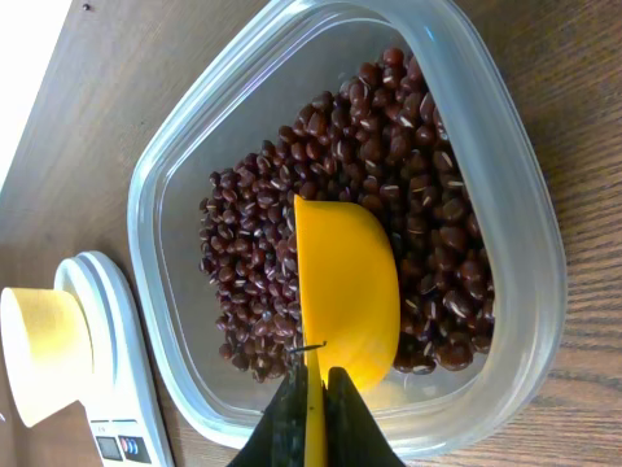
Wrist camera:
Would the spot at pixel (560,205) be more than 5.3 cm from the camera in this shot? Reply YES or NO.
YES.
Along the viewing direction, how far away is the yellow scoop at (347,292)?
Estimated at 11.8 cm.
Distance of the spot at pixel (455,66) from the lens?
I'd say 7.7 cm.
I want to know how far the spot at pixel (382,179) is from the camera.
Looks like 13.1 cm.
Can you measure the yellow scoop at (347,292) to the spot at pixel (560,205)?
roughly 7.5 cm
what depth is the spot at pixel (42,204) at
Approximately 60.0 cm.
